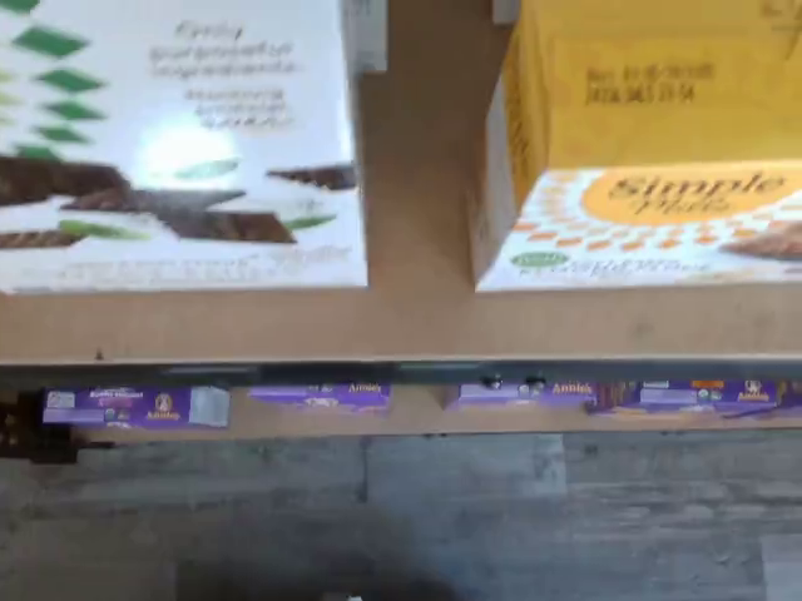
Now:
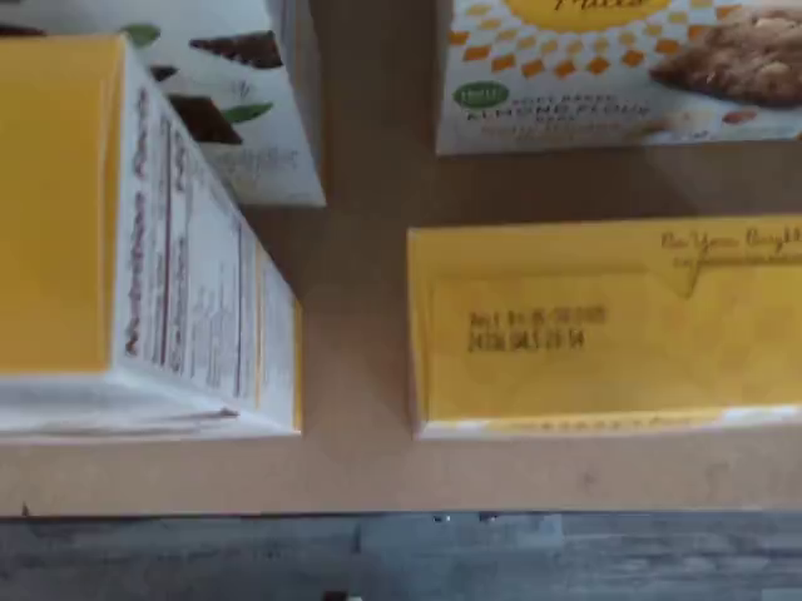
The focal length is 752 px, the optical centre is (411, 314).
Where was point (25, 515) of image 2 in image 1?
[99, 361]
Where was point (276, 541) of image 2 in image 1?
[283, 491]
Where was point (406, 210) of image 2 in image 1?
[463, 78]
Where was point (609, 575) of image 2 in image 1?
[611, 522]
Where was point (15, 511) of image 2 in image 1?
[88, 358]
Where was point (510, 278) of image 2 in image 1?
[621, 43]
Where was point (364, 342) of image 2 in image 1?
[424, 202]
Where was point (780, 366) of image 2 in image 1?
out of view
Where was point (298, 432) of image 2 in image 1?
[365, 283]
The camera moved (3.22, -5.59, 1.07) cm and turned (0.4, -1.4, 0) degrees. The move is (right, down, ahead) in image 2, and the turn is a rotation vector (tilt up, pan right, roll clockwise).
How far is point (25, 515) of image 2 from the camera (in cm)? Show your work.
Same point in image 1: (99, 361)
Lens distortion: small
Corrected for the turn = (99, 361) rotated by (-0.4, 1.4, 0) degrees = (120, 366)
Shift in y = 366 − 515 = -149 px
Pixels from centre = 366 − 314 = 52 px
Depth = (focal length × move down − pixels from centre × move ahead) / shift = (752 × (-5.59) − 52 × 1.07) / (-149) = (-4203.68 − 55.64) / (-149) = -4259.32 / (-149) = 28.6 cm
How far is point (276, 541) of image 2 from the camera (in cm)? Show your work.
Same point in image 1: (283, 491)
Lens distortion: small
Corrected for the turn = (283, 491) rotated by (-0.4, 1.4, 0) degrees = (302, 496)
Shift in y = 496 − 541 = -45 px
Pixels from centre = 496 − 314 = 182 px
Depth = (focal length × move down − pixels from centre × move ahead) / shift = (752 × (-5.59) − 182 × 1.07) / (-45) = (-4203.68 − 194.74) / (-45) = -4398.42 / (-45) = 97.7 cm
